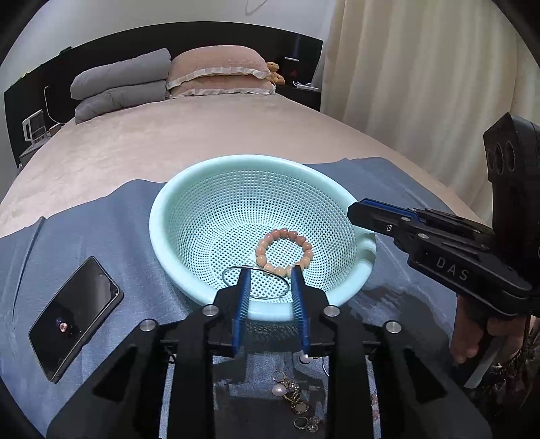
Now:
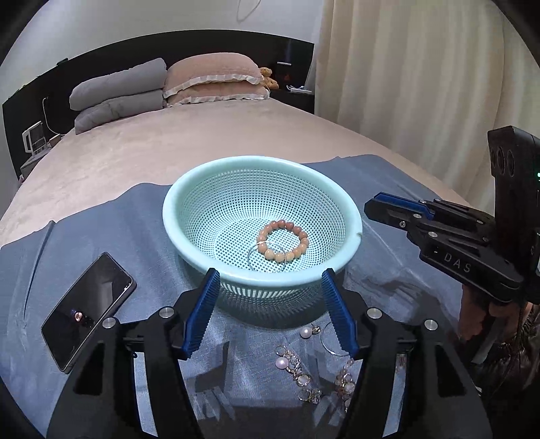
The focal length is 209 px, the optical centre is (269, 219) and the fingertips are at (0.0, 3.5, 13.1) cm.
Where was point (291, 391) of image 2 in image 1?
[287, 419]
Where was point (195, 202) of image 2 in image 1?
[190, 206]
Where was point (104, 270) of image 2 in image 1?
[91, 276]
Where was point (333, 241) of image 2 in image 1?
[340, 254]
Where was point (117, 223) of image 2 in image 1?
[107, 222]
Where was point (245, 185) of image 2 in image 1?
[246, 188]
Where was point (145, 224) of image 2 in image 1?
[135, 227]
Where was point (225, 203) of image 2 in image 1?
[223, 206]
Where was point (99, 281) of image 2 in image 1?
[86, 287]
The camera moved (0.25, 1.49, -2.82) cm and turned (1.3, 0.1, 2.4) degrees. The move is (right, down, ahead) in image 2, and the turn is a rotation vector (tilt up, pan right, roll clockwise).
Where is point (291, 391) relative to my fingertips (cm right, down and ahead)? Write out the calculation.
Same point in image 1: (287, 419)
Lens distortion: too large to triangulate
Estimated depth: about 13.7 cm
Right of the camera: about 1.9 cm
Down from the camera: about 15.2 cm
Offset = (right, down, depth) - fingertips = (1.9, 15.2, 13.7) - (0.0, 3.5, 13.1) = (1.9, 11.7, 0.6) cm
Between the fingers? no
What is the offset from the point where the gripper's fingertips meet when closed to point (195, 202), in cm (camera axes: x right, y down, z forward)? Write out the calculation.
Same point in image 1: (190, 206)
Lens distortion: small
With the camera's turn undone = (190, 206) rotated by (-1.3, -0.1, -2.4) degrees = (189, 214)
Disparity in y = 214 - 202 = 12 px
Pixels from centre = 214 - 219 = -5 px
Depth = (focal length * move down - pixels from centre * move ahead) / disparity = (209 * 1.49 - (-5) * (-2.82)) / 12 = (311.41 - 14.1) / 12 = 297.31 / 12 = 24.8 cm
Right of the camera: about -9.2 cm
Down from the camera: about -2.1 cm
Offset = (right, down, depth) - fingertips = (-9.2, -2.1, 24.8) - (0.0, 3.5, 13.1) = (-9.2, -5.6, 11.7) cm
Between the fingers? no
